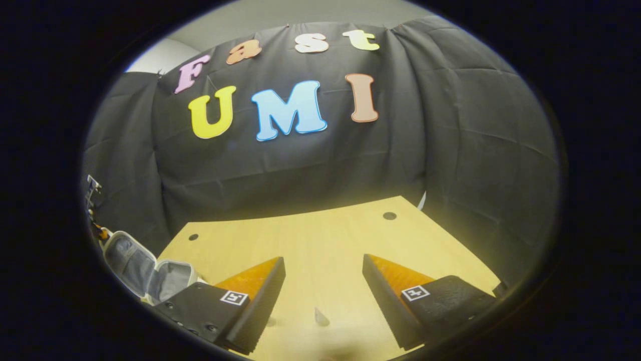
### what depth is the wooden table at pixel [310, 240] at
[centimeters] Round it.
46 cm

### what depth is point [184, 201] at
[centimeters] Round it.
68 cm

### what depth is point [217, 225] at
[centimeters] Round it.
54 cm

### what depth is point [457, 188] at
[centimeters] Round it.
54 cm

